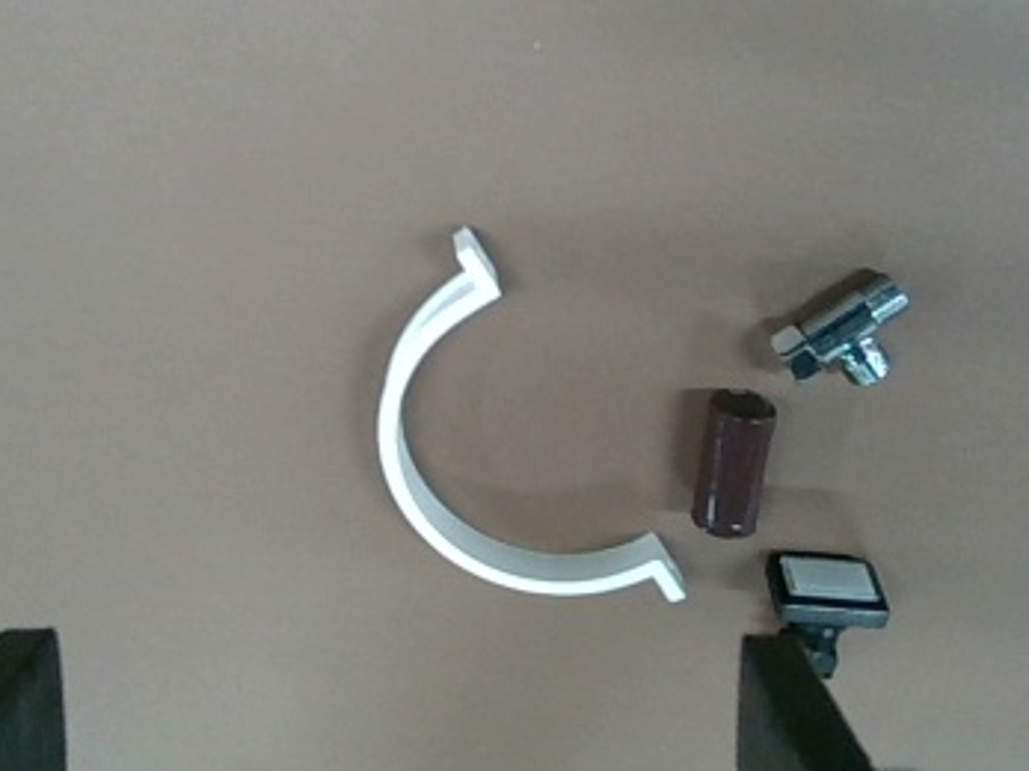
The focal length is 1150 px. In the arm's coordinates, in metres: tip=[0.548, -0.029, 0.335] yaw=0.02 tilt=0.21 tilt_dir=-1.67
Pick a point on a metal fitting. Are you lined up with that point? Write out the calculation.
Metal fitting: at (834, 333)
Where the gripper would land: (464, 177)
Error right in the image ~ 0.158 m
Error up in the image ~ -0.067 m
Image right, in the arm's axes = (cos(yaw), sin(yaw)) = (cos(0.02), sin(0.02)) = (1.000, 0.020)
Image up, in the arm's axes = (-sin(yaw), cos(yaw)) = (-0.020, 1.000)
Move = error right * image right + error up * image up = 0.158 * (1.000, 0.020) + (-0.067) * (-0.020, 1.000) = (0.159, -0.064) m
Target = tip + move = (0.548, -0.029) + (0.159, -0.064) = (0.707, -0.093) m
Length of the move = sqrt(0.159**2 + (-0.064)**2) = 0.171 m
Lined up (within 0.02 m)? 0.171 >= 0.02, so no
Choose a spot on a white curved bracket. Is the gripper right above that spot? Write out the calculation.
White curved bracket: at (636, 561)
Where the gripper would land: (464, 177)
Error right in the image ~ 0.075 m
Error up in the image ~ -0.183 m
Image right, in the arm's axes = (cos(yaw), sin(yaw)) = (cos(0.02), sin(0.02)) = (1.000, 0.020)
Image up, in the arm's axes = (-sin(yaw), cos(yaw)) = (-0.020, 1.000)
Move = error right * image right + error up * image up = 0.075 * (1.000, 0.020) + (-0.183) * (-0.020, 1.000) = (0.079, -0.181) m
Target = tip + move = (0.548, -0.029) + (0.079, -0.181) = (0.627, -0.210) m
Length of the move = sqrt(0.079**2 + (-0.181)**2) = 0.197 m
Lined up (within 0.02 m)? 0.197 >= 0.02, so no
